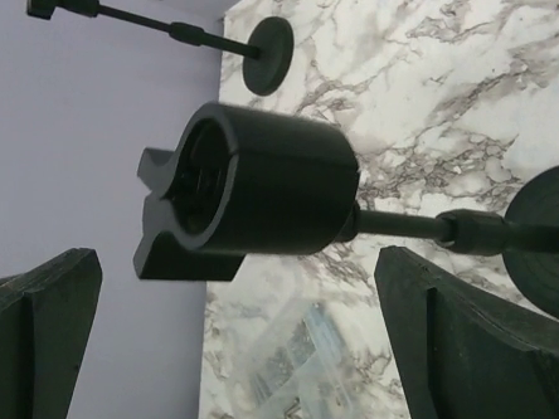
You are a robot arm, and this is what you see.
1. Which sits in front relative to the camera, the surface at <64, 376> or the surface at <489, 235>?
the surface at <64, 376>
2. Going by depth from the camera, is the surface at <174, 232> the nearer one relative to the surface at <511, 178>? True or false?
true
3. Identify the one closer to the camera: the surface at <508, 140> or the surface at <238, 277>.
the surface at <508, 140>
4. How far is the surface at <369, 43> from me, looking through this camera in millimeters? No need to be exact.
about 530 millimeters
5. From the surface at <238, 277>, how far is the surface at <174, 232> in millimeters? No need to be exact.
about 568 millimeters
